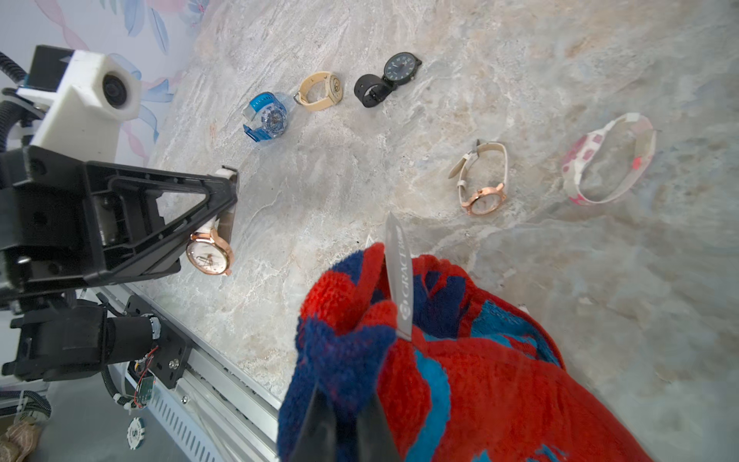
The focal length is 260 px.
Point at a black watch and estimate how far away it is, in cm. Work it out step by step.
Pixel: (373, 87)
Edge pixels: (358, 98), (415, 56)
Size in pixels = sqrt((415 - 358)^2 + (98 - 56)^2) = 71 px
True size: about 8.7 cm
Distance from the camera = focal length * true size / size in pixels = 260 * 8.7 / 71 = 31.9 cm
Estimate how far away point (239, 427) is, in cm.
32.1
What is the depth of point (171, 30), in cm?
62.9
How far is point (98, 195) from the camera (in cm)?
14.9
